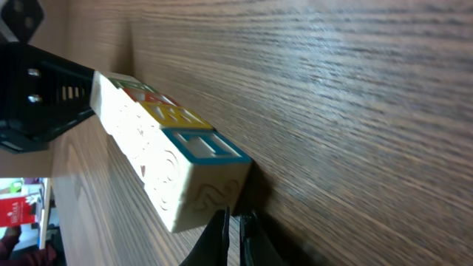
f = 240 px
<question>what in-plane offset gets the end effector aligned with the animal-marked cube located at (196, 168) in the wrist cam view
A rough figure will do.</question>
<answer>Shift 1 cm left and 3 cm up.</answer>
<question>Tell me the distance from the viewpoint to the animal-marked cube located at (196, 168). A rough figure will do.</question>
<answer>It's 8 cm away.</answer>
